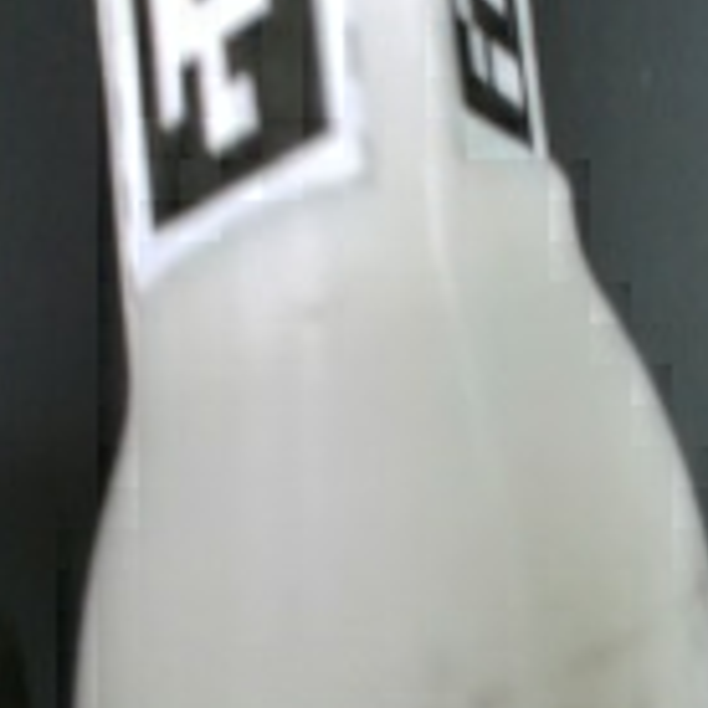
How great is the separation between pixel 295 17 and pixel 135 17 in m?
0.016

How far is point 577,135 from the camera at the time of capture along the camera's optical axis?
0.371ft

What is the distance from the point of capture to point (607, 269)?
114 millimetres

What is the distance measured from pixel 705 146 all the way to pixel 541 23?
0.084ft

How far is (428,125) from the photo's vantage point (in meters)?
0.074

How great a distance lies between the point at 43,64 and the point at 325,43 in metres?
0.051

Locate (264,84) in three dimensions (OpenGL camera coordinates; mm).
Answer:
(-8, 14, -73)

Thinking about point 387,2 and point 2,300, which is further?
point 2,300

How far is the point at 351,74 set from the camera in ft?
0.239

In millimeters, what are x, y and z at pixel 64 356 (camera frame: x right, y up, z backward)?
(-38, 0, -107)

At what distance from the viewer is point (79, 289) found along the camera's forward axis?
107 millimetres

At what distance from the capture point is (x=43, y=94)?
0.348ft

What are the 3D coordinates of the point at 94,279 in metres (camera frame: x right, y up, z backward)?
(-0.034, 0.006, -0.107)

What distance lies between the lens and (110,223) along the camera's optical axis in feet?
0.353

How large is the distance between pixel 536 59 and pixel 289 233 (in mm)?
54

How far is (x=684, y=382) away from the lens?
0.378 ft

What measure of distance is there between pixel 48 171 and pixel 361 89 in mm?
53

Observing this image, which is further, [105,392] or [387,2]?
[105,392]

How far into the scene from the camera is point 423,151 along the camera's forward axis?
74 millimetres

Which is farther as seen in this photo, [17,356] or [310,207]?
[17,356]
